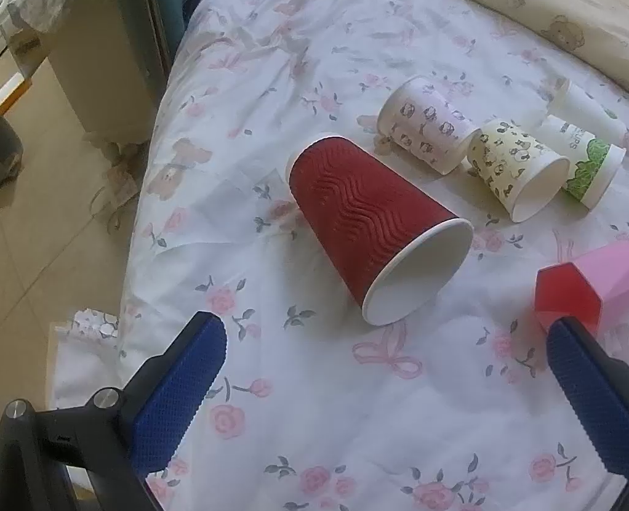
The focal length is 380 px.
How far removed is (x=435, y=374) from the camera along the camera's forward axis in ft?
0.771

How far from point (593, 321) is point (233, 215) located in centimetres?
26.7

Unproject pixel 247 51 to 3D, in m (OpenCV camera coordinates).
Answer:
(-0.088, -0.235, 0.397)

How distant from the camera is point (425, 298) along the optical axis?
0.261 meters

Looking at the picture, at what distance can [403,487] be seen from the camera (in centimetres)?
19.5

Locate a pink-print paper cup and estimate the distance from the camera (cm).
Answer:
(426, 125), 28.0 cm

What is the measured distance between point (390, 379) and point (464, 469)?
7.8cm

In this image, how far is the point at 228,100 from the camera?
1.135ft

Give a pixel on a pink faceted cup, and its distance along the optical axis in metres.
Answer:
(599, 285), 0.190 metres

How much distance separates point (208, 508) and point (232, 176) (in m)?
0.237

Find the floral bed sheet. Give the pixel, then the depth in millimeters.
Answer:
(359, 430), 217 millimeters

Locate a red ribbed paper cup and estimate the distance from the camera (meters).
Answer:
(371, 220), 0.210 meters

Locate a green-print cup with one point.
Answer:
[586,168]

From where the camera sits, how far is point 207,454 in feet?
0.639

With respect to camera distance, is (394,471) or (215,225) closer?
(394,471)

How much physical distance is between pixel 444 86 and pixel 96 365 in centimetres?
67.6

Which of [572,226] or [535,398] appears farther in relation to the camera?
[572,226]

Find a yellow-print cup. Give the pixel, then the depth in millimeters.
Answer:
(519,168), 249 millimeters

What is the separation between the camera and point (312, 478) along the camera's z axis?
199 mm

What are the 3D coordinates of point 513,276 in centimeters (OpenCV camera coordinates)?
(15.2, 2.0, 26.5)

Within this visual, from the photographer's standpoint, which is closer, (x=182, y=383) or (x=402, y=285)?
(x=182, y=383)

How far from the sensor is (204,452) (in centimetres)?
19.5

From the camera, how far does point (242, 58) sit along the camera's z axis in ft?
1.275
